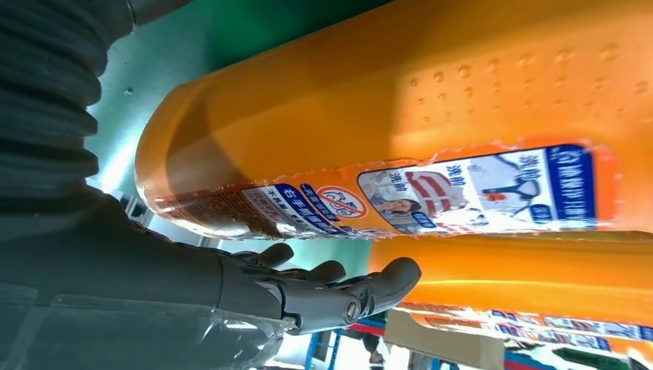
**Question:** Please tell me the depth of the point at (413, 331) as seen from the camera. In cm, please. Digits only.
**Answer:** 73.7

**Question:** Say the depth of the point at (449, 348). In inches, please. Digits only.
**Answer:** 27.0

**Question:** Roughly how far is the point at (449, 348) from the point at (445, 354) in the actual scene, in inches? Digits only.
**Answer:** 0.6

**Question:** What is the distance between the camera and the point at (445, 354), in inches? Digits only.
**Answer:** 26.9

